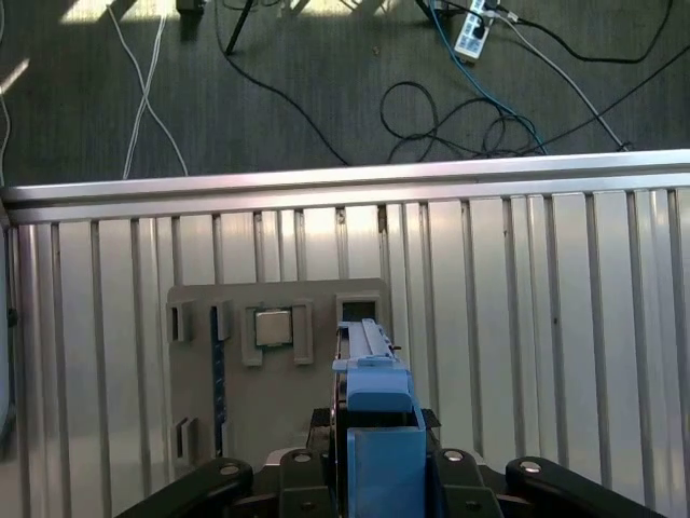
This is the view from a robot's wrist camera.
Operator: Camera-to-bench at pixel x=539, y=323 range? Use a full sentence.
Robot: Looking through the camera, the bench at pixel x=539, y=323 is about 40.9 cm away.
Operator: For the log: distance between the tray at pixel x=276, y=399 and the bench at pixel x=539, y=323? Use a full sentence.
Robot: The real-world distance between the tray at pixel x=276, y=399 and the bench at pixel x=539, y=323 is approximately 26.1 cm.
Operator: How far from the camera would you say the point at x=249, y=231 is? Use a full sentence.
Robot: The point at x=249, y=231 is at a depth of 41.3 cm.
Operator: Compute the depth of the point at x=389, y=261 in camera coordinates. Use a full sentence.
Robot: Relative to the camera, the point at x=389, y=261 sits at a depth of 41.2 cm.
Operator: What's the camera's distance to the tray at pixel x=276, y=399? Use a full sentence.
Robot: The camera sees the tray at pixel x=276, y=399 at a depth of 39.9 cm.
